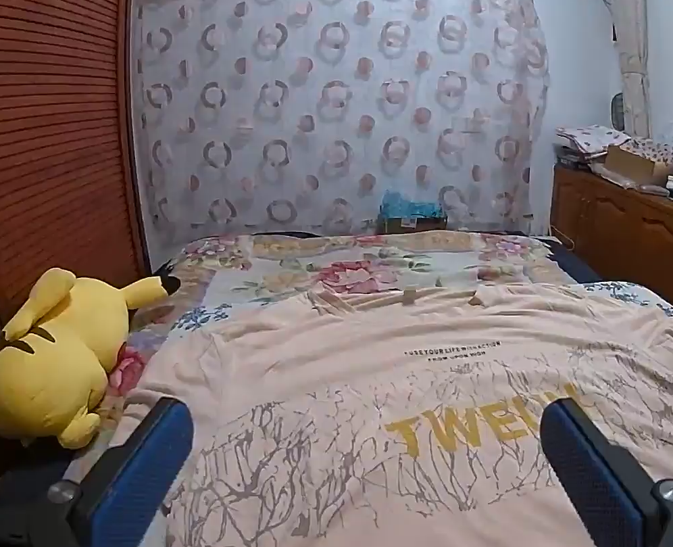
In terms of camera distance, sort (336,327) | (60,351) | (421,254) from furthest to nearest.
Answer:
(421,254) > (60,351) > (336,327)

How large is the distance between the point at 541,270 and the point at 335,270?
0.704 metres

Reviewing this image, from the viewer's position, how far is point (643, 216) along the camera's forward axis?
143.8cm

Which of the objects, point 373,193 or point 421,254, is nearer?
point 421,254

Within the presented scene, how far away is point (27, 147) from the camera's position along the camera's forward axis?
69.6 centimetres

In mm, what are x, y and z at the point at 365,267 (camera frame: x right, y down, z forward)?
(95, -20, 1354)

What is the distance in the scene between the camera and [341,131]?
2105 mm

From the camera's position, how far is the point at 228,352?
1.384ft

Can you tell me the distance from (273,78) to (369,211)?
89.6cm

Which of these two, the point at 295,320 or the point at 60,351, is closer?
the point at 295,320

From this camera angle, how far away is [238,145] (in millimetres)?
2102

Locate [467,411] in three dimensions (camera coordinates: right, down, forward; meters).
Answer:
(0.110, 0.116, 0.325)

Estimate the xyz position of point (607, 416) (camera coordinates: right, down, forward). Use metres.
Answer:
(0.234, 0.125, 0.290)

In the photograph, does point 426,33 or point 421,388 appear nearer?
point 421,388

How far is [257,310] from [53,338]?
0.431m

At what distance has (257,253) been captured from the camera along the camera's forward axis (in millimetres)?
1446

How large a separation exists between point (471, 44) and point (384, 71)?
50.9cm

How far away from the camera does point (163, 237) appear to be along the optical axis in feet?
7.441

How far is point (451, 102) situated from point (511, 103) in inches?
13.86

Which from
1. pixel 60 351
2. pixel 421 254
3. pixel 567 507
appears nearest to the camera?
pixel 567 507

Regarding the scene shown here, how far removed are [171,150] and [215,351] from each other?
1983 mm

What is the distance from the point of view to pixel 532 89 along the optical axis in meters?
1.991

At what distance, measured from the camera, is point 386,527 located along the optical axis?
0.227 meters
